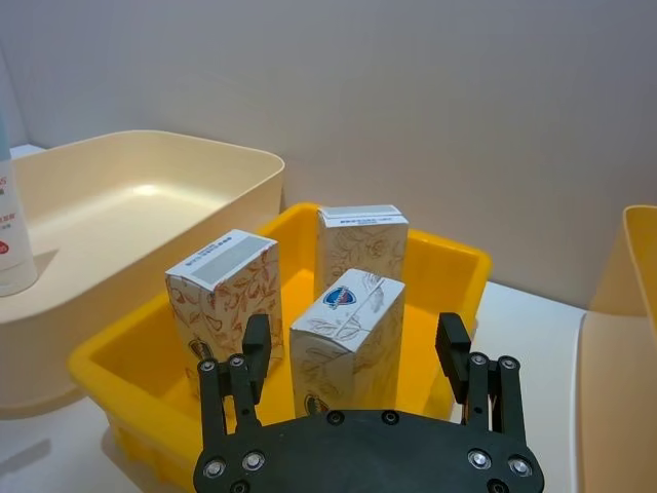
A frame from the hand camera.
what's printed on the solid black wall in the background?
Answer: the wall is actually a plain greyish colour, not black, and nothing is printed on it.
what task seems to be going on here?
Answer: it looks like a gripper is picking up or placing small patterned boxes in a bin.
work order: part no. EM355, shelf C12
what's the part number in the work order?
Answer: the part number is EM355.
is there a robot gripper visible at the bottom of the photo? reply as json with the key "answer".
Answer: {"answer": "yes"}
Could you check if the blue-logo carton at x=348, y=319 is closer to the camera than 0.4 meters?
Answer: Yes.
